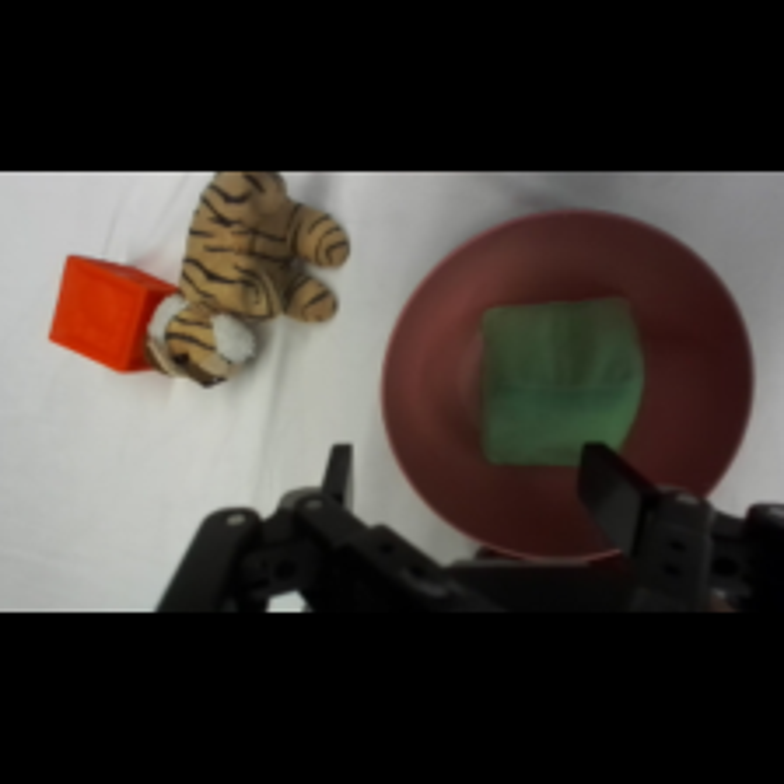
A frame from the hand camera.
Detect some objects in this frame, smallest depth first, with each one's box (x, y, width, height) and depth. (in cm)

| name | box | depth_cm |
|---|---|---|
| red bowl | [382, 210, 370, 350] | 22.6 |
| tiger plush toy | [147, 172, 203, 216] | 22.8 |
| orange cube | [49, 256, 129, 118] | 26.1 |

